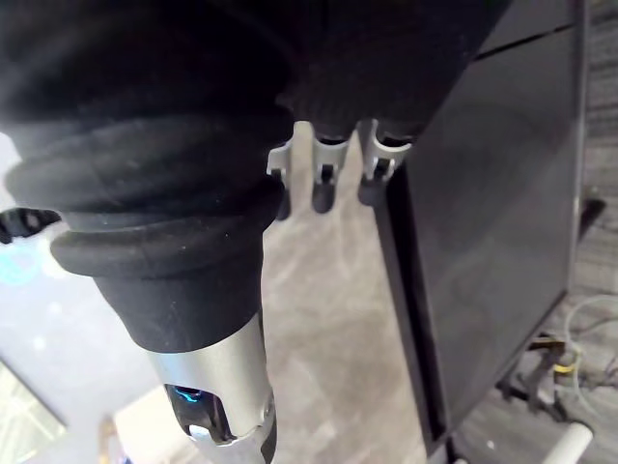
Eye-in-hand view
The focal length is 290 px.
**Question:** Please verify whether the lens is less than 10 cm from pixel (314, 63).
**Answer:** Yes

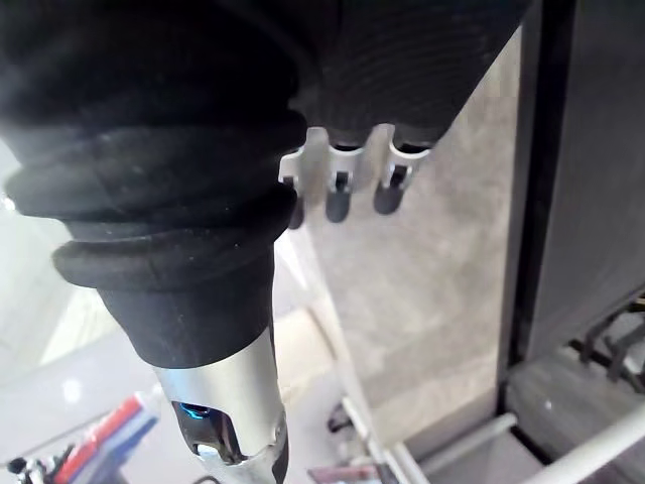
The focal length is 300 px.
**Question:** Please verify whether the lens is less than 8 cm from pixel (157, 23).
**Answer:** Yes

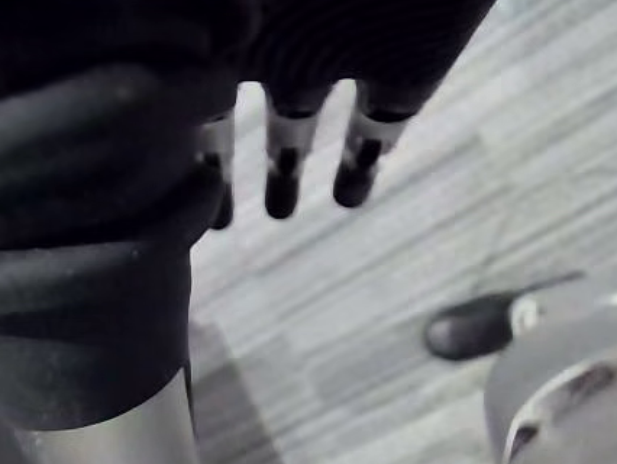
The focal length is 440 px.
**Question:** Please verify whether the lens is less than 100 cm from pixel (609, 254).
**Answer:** Yes

